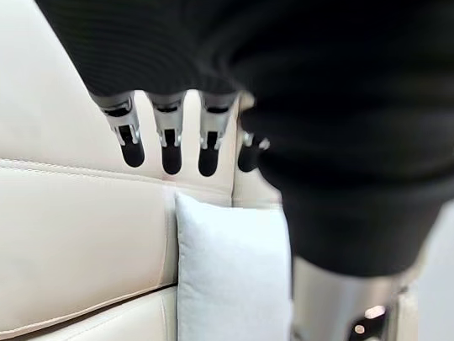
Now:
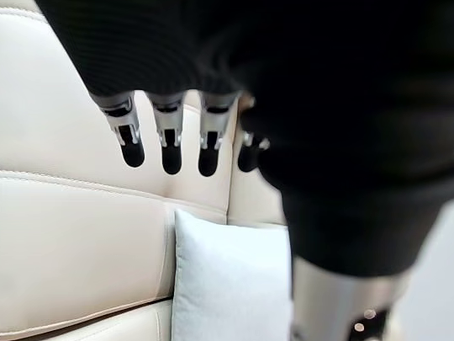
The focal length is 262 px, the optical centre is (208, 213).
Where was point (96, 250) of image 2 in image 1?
[90, 241]
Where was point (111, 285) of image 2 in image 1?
[110, 277]
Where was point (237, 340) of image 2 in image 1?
[245, 327]
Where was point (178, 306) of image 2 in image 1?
[183, 293]
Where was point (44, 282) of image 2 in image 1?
[35, 278]
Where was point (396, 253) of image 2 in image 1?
on the gripper
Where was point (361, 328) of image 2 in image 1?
on the gripper
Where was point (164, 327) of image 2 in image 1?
[169, 315]
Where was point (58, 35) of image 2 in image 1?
on the gripper
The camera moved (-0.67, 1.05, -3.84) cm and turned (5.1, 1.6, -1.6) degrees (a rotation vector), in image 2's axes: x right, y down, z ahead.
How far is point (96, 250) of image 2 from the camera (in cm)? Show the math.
In image 1: (90, 241)
Lens distortion: small
Without the rotation = (90, 241) rotated by (-5.1, -1.6, 1.6) degrees = (78, 262)
Parallax in x = 78 − 96 = -18 px
Pixels from centre = 78 − 208 = -130 px
Depth = (focal length × move right − pixels from centre × move ahead) ÷ parallax = (262 × (-0.67) − (-130) × (-3.84)) ÷ (-18) = (-175.54 − 499.2) ÷ (-18) = -674.74 ÷ (-18) = 37.5 cm
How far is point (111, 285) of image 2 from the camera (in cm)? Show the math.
In image 1: (110, 277)
Lens distortion: small
Without the rotation = (110, 277) rotated by (-5.1, -1.6, 1.6) degrees = (97, 300)
Parallax in y = 300 − 285 = 15 px
Pixels from centre = 300 − 213 = 87 px
Depth = (focal length × move down − pixels from centre × move ahead) ÷ parallax = (262 × 1.05 − 87 × (-3.84)) ÷ 15 = (275.1 − (-334.08)) ÷ 15 = 609.18 ÷ 15 = 40.6 cm
